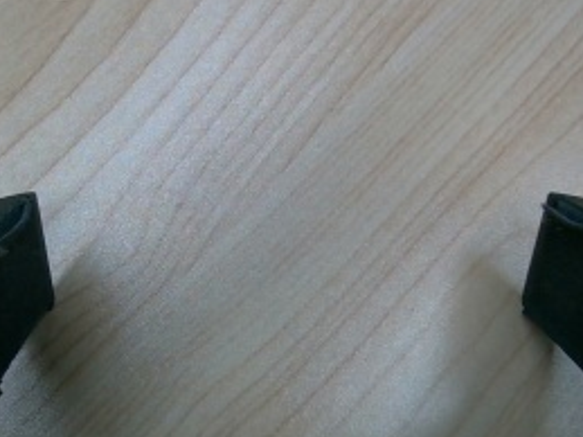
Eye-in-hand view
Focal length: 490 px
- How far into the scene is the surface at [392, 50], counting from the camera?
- Around 12.2 centimeters
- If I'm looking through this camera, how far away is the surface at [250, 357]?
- Around 9.2 centimeters
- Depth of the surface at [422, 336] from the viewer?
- Around 9.6 centimeters
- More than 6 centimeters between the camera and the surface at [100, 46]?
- Yes
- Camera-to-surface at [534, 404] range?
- Around 9.3 centimeters
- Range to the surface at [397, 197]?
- Around 10.7 centimeters
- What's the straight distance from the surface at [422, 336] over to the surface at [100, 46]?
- Around 9.9 centimeters
